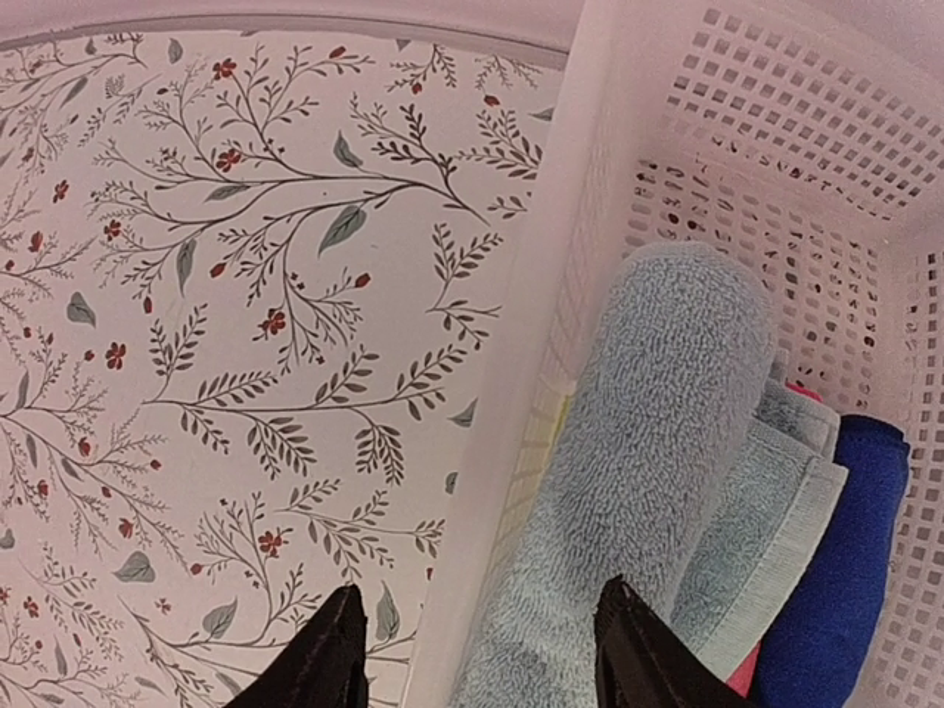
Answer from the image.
[INFO] the towel at pixel [670, 387] z distance from camera (m): 0.129
[INFO] required lateral move for the towel at pixel [670, 387]: right
[INFO] Image up/down needed from the tool axis for the towel at pixel [670, 387]: up
